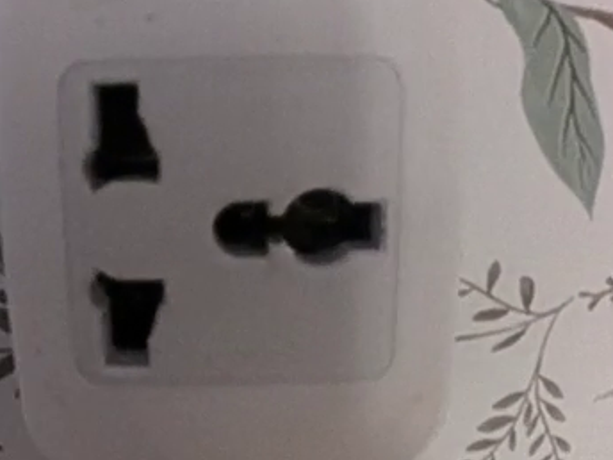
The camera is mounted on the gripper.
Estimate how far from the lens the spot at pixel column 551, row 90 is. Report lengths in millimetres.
Approx. 93 millimetres

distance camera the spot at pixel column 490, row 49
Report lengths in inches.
Approx. 3.6 inches

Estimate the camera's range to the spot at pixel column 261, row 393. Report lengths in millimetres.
Approx. 69 millimetres

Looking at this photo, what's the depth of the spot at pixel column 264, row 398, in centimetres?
Approx. 6.9 centimetres

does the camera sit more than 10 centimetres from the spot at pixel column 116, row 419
No

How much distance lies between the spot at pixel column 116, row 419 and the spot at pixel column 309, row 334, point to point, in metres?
Approx. 0.026 metres

